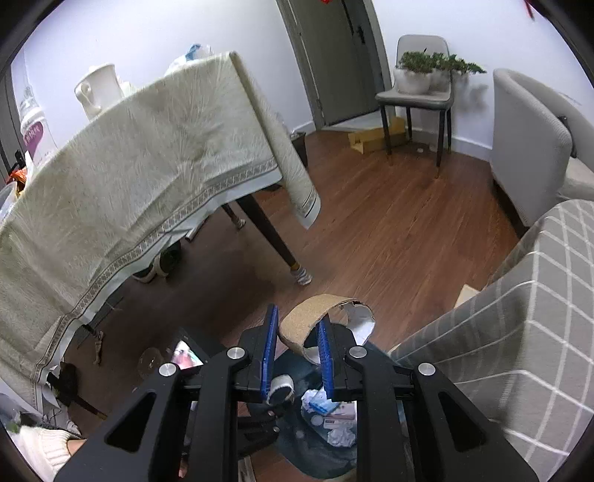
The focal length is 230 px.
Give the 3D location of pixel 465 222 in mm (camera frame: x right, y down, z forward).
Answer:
(721, -117, 777)

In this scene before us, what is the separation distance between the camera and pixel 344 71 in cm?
177.4

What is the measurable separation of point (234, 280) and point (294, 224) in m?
0.378

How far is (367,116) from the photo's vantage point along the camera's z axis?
2.074 meters

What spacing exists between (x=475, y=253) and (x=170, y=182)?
0.953 m

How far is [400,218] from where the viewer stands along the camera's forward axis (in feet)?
2.961

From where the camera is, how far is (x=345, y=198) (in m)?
1.098

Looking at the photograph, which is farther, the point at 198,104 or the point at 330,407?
the point at 330,407

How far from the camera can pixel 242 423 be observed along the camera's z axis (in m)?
0.174

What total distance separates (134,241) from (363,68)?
2662 mm

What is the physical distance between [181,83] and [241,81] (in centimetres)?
11.1

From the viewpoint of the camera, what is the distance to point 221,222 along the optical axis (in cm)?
125.8

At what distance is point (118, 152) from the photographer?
10.05 inches

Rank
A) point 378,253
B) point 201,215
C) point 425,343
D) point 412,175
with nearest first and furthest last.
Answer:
point 425,343, point 201,215, point 378,253, point 412,175

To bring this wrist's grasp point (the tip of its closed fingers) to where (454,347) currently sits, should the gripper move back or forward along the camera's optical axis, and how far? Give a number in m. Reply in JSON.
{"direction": "forward", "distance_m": 0.059}

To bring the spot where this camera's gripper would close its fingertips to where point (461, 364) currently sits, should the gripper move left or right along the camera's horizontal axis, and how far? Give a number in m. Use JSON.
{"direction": "right", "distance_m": 0.170}

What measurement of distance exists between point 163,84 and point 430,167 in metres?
1.349

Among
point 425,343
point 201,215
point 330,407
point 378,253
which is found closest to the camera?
point 425,343

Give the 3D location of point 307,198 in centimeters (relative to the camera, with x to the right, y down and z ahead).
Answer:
(2.5, -11.4, 50.2)

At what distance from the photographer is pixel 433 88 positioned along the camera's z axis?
0.874 m

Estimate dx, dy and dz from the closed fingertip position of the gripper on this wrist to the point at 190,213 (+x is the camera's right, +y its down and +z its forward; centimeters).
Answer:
(-19.7, -10.5, 25.7)

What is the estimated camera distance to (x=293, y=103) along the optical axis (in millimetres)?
1779

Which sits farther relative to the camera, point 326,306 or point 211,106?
point 211,106

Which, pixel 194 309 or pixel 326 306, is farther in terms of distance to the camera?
pixel 194 309

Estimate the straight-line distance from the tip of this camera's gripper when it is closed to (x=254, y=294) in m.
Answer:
0.732

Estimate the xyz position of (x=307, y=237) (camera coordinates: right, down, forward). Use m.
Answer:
(0.044, -0.055, 0.975)

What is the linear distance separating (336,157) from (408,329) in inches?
49.36
